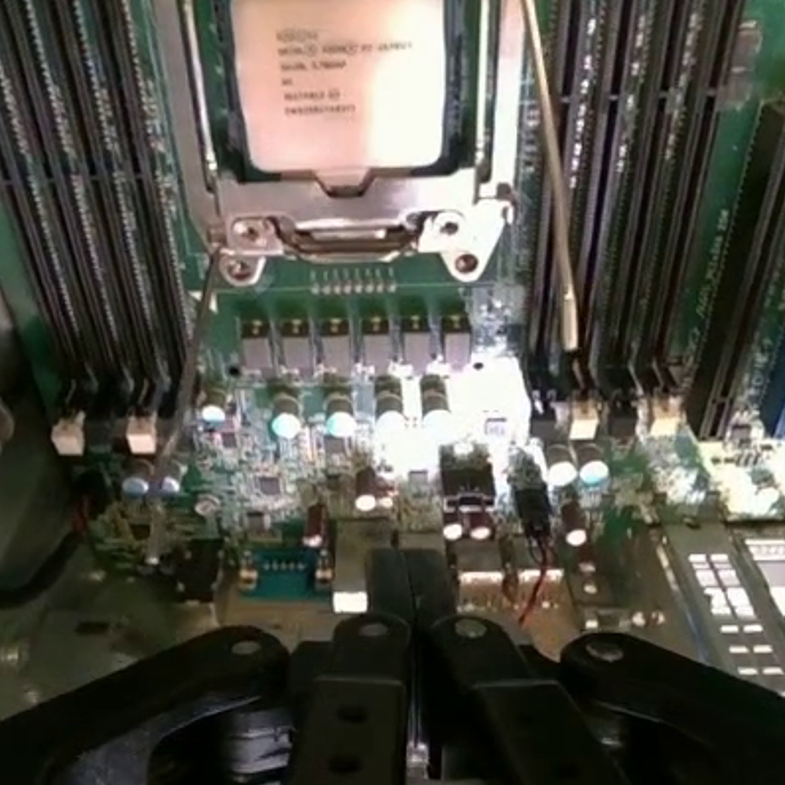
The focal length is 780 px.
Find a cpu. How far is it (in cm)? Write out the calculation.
Location: (338, 71)
Edges: (235, 85), (449, 69)
Size in the image = √((449 - 235)² + (85 - 69)²) = 215 px
Physical size ≈ 4.4 cm
Distance from the camera = focal length × physical size / size in the image = 780 × 4.4 / 215 = 16.0 cm
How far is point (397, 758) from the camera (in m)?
0.08
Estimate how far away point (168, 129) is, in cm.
17.5
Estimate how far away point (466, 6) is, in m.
0.15
